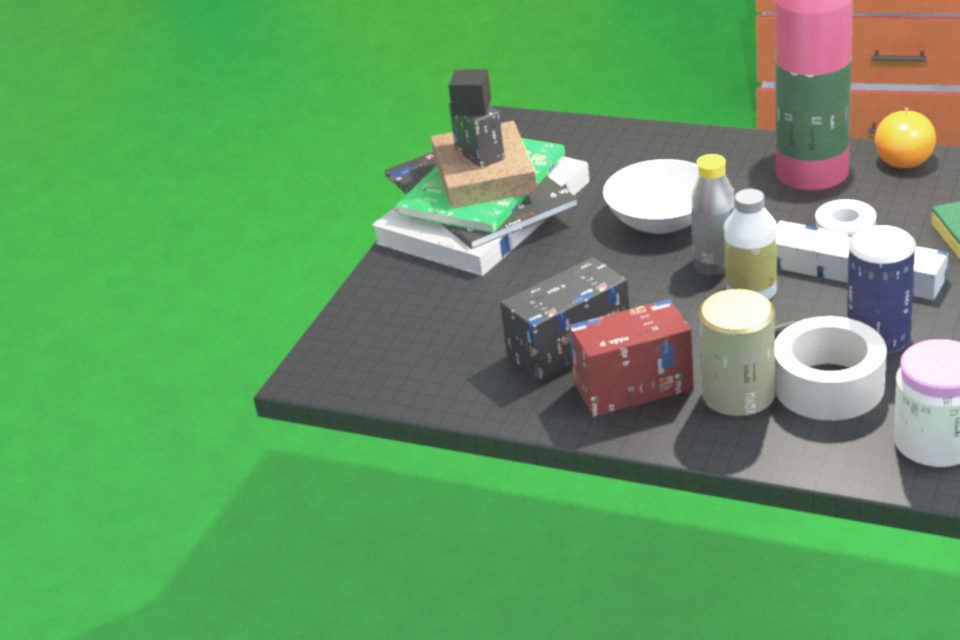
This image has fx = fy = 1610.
**Question:** From the camera's point of view, is the box at (x=488, y=179) more than 0.8 metres away?
**Answer:** Yes.

**Question:** Compute the depth of the bowl at (x=653, y=195) in camera coordinates. Use meters.
**Answer:** 1.97

**Question:** Estimate depth: point (x=882, y=301). Use meters.
**Answer:** 1.64

**Question:** So how far away from us is point (x=807, y=260) in this picture? Use meters.
**Answer:** 1.80

**Question:** camera to point (x=890, y=521) distance pls
Use meters.
**Answer:** 1.51

**Question:** Does point (x=311, y=279) appear closer to the camera than point (x=389, y=321) in this picture?
**Answer:** No.

**Question:** From the bowl at (x=653, y=195), how far is point (x=807, y=260)? Use meters.
**Answer:** 0.24

